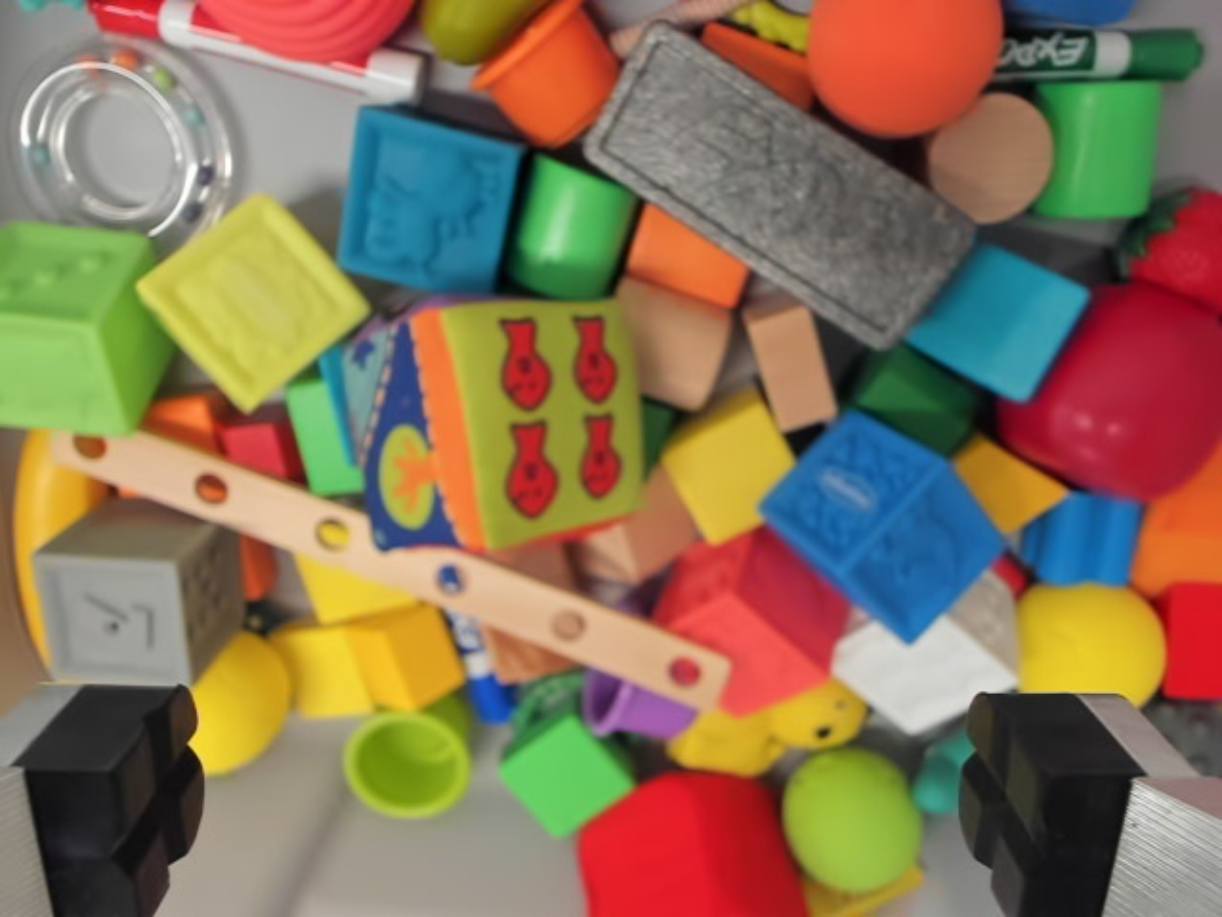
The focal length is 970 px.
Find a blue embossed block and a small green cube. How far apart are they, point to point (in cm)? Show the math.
Blue embossed block: at (883, 516), depth ≈ 33.1 cm
Small green cube: at (566, 770), depth ≈ 43.5 cm
Difference across the image ≈ 16.6 cm
Depth difference = 43.5 - 33.1 = 10.4 cm
Distance = √(difference across the image² + depth difference²) = √(16.6² + 10.4²) = 19.6 cm
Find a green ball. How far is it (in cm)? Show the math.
Position in the image: (852, 818)
Edge pixels: (787, 841), (912, 799)
Span in pixels = √((912 - 787)² + (841 - 799)²) = 132 px
Physical span ≈ 5.8 cm
Depth = focal length × physical span / span in pixels = 970 × 5.8 / 132 = 42.6 cm
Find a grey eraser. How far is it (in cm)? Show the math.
Position in the image: (779, 178)
Edge pixels: (617, 82), (935, 293)
Span in pixels = √((935 - 617)² + (293 - 82)²) = 382 px
Physical span ≈ 12.7 cm
Depth = focal length × physical span / span in pixels = 970 × 12.7 / 382 = 32.2 cm
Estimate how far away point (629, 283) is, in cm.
36.7
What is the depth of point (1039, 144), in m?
0.33
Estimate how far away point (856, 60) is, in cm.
30.1
